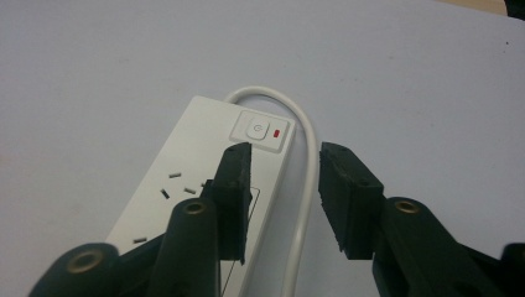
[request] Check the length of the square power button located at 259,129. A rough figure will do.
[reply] 38 mm.
